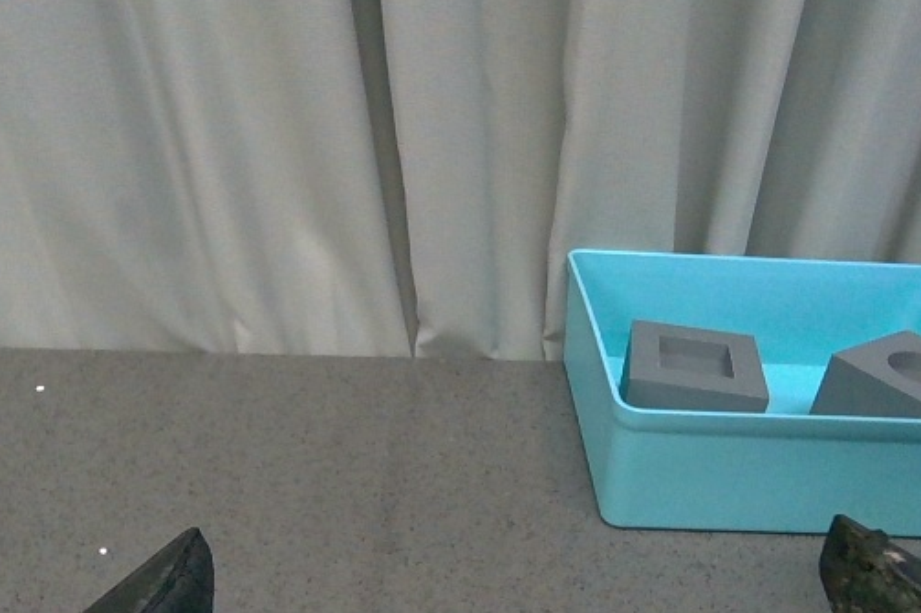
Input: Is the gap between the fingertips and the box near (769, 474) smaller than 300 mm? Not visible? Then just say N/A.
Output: No
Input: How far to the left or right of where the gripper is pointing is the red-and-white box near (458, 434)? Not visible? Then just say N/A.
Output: N/A
